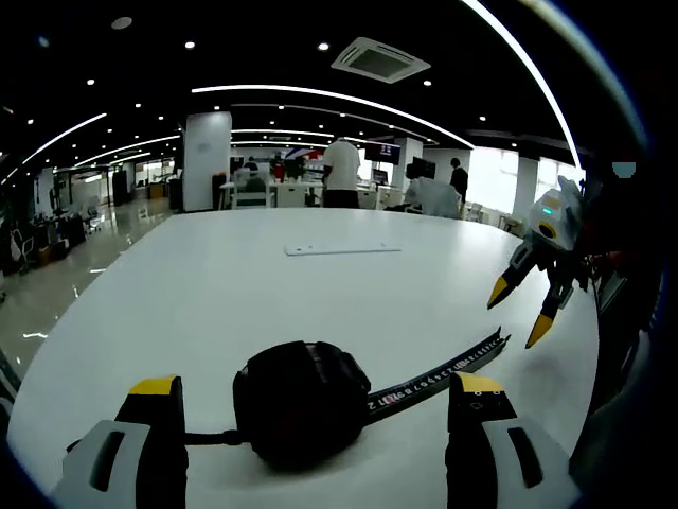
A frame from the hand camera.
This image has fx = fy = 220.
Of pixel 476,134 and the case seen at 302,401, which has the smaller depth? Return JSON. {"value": "case seen at 302,401"}
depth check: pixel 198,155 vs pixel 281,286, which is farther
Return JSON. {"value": "pixel 198,155"}
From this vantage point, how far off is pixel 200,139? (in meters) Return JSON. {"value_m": 3.93}
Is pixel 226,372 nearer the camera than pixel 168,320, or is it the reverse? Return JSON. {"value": "pixel 226,372"}
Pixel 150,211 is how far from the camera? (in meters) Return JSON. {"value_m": 3.86}
